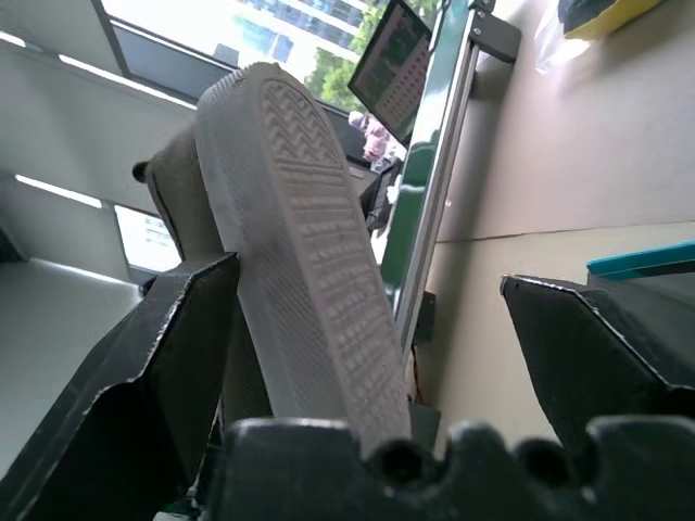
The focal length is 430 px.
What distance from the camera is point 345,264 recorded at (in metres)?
0.124

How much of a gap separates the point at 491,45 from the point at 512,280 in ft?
1.604

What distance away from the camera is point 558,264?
0.330m

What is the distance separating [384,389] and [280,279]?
0.049 meters

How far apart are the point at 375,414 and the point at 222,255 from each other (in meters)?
0.061

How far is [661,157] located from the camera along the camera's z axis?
0.872 ft

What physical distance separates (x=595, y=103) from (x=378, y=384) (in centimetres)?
32.7

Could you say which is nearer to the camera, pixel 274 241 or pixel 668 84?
pixel 274 241

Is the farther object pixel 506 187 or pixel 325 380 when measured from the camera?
pixel 506 187

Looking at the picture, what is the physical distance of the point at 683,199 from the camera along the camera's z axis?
0.244m

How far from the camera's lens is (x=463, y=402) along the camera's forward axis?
0.397 meters

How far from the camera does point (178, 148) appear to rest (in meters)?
0.129

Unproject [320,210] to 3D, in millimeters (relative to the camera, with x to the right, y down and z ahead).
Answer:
(-6, -14, 120)

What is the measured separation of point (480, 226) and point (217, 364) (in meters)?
0.411

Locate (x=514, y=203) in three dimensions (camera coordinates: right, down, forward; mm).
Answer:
(164, -53, 407)

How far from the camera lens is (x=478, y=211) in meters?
0.464

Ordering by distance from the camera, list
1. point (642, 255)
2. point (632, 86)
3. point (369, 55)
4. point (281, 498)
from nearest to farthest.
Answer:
1. point (281, 498)
2. point (642, 255)
3. point (632, 86)
4. point (369, 55)

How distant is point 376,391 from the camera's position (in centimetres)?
12.1

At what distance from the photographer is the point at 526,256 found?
37.1cm

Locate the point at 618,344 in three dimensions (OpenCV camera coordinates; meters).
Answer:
(0.042, 0.013, 0.065)

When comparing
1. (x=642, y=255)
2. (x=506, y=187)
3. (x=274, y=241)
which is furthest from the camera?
(x=506, y=187)

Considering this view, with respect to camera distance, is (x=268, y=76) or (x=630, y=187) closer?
(x=268, y=76)

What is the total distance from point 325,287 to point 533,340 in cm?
5.0
